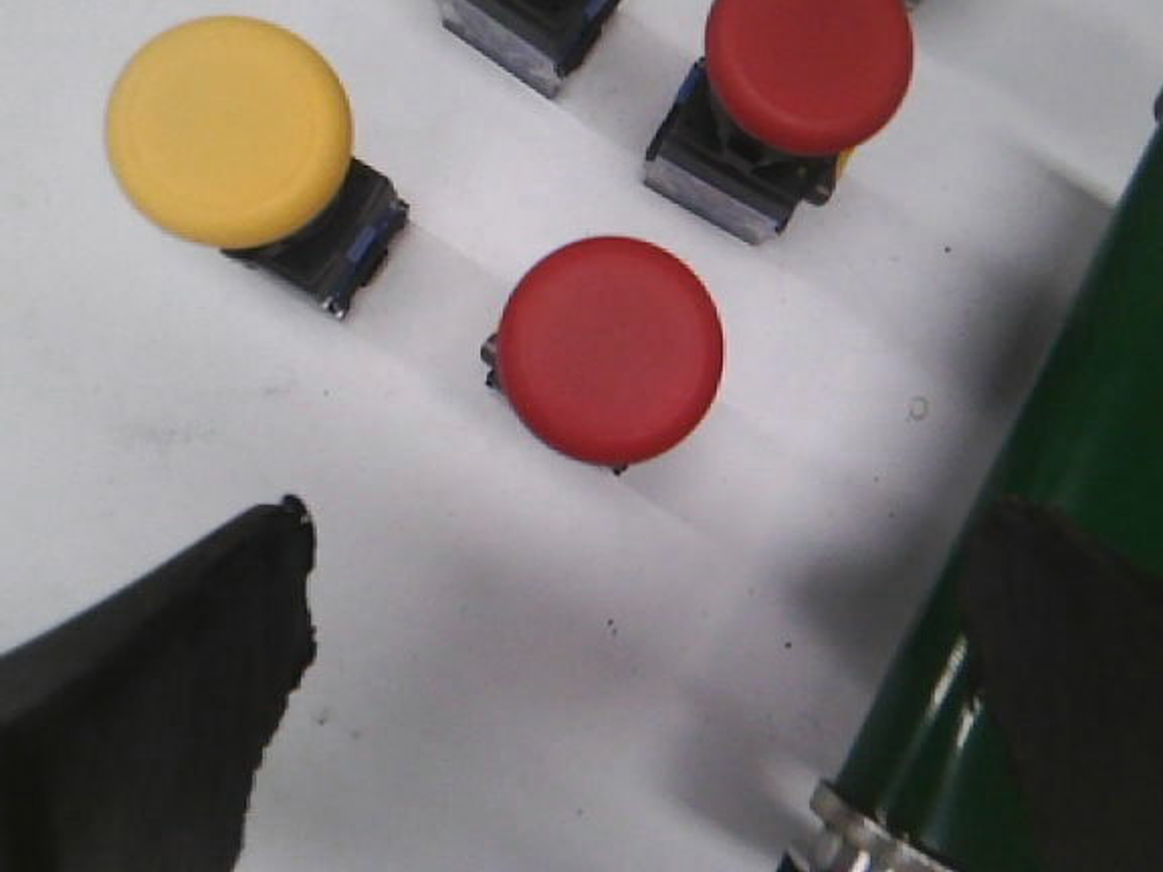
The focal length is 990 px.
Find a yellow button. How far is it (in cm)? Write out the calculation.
Pixel: (231, 134)
Edges: (230, 17), (230, 247)
Size in pixels = 247 - 17 = 230 px
Real size ≈ 3.8 cm
Depth = focal length * real size / size in pixels = 990 * 3.8 / 230 = 16.4 cm
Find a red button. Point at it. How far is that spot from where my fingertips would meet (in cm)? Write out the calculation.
Where the fingertips would meet: at (644, 629), depth ≈ 11.6 cm
Red button: at (612, 328), depth ≈ 16.7 cm
Ahead = object depth - fingertip depth = 16.7 - 11.6 = 5.1 cm
Right of the fingertips ≈ -0.6 cm
Down from the fingertips ≈ -3.6 cm
Total distance = sqrt(ahead^2 + right^2 + down^2) = sqrt(5.1^2 + (-0.6)^2 + (-3.6)^2) = 6.3 cm
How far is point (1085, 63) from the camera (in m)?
0.272
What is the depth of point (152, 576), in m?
0.092
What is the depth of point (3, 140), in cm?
22.9
